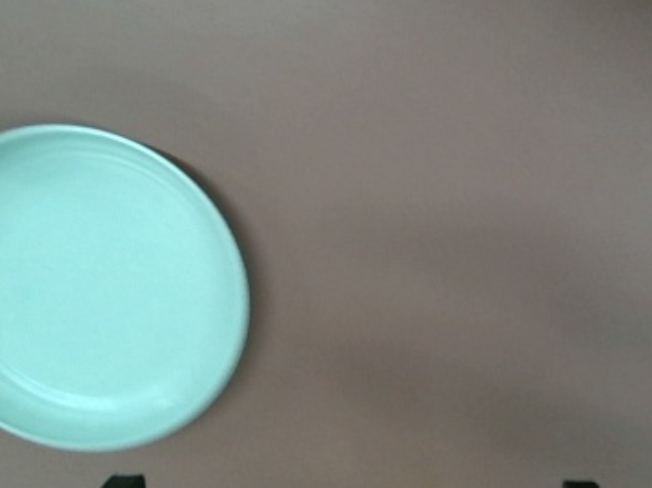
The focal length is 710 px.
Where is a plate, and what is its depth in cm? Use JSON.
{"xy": [77, 286], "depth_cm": 43.3}
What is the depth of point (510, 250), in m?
0.450
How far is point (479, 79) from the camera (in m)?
0.425
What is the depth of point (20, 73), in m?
0.410
